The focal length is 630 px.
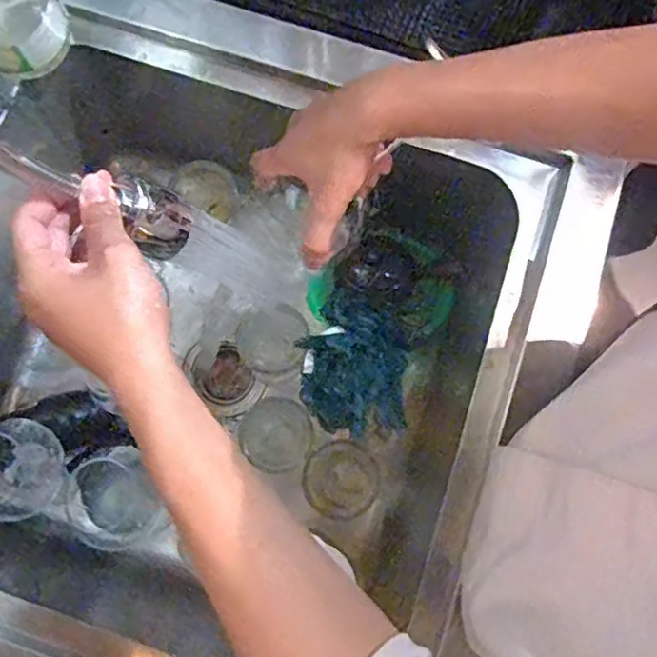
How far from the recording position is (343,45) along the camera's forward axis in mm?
599

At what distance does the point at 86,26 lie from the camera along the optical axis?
0.594 metres

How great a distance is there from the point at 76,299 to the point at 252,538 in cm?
15.6

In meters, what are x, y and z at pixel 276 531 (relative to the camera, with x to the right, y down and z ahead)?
(-0.028, 0.108, 0.334)

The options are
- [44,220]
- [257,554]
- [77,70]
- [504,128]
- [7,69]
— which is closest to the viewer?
[257,554]

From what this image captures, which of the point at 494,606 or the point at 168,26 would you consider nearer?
the point at 494,606

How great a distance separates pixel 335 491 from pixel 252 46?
0.496 m

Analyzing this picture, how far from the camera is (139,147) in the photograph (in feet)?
2.574

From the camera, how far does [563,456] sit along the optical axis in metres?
0.379

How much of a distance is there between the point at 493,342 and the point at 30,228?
40.0 centimetres

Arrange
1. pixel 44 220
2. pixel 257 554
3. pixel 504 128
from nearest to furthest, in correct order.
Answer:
pixel 257 554 < pixel 44 220 < pixel 504 128

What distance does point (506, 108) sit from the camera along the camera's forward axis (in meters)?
0.382

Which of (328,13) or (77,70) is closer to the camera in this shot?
(328,13)

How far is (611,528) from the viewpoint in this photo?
32.4 centimetres

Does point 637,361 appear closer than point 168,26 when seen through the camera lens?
Yes

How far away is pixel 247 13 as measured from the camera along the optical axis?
1.973 feet

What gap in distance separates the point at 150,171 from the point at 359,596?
2.049 feet

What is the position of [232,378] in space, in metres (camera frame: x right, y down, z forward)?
(-0.125, 0.064, 0.807)

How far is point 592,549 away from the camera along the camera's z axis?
12.89 inches

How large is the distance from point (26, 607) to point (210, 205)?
0.516 m

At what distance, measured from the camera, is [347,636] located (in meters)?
0.315

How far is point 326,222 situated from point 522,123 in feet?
0.495

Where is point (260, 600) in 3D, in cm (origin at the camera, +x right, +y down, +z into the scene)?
(-3.4, 13.4, 31.1)
